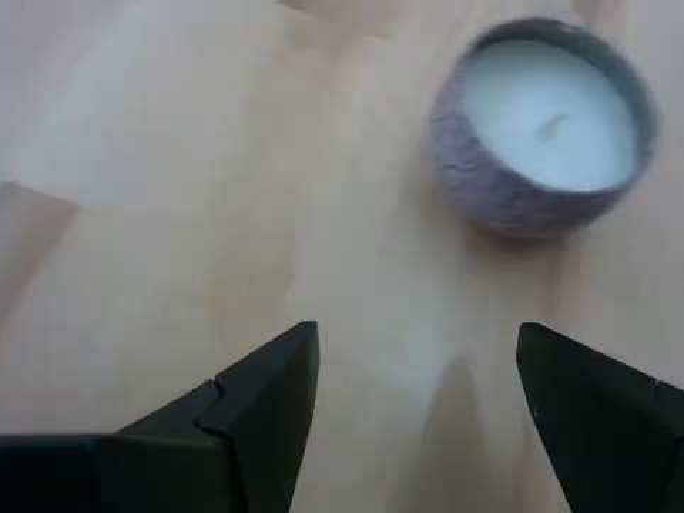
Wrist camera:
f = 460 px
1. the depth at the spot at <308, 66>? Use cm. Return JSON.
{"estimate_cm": 15.7}
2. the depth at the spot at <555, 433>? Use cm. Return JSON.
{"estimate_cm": 8.6}
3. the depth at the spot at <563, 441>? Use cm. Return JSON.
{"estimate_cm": 8.3}
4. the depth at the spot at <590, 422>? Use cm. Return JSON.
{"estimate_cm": 7.4}
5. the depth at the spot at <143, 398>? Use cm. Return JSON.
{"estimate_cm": 11.9}
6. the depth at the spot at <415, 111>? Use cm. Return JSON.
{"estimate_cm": 15.4}
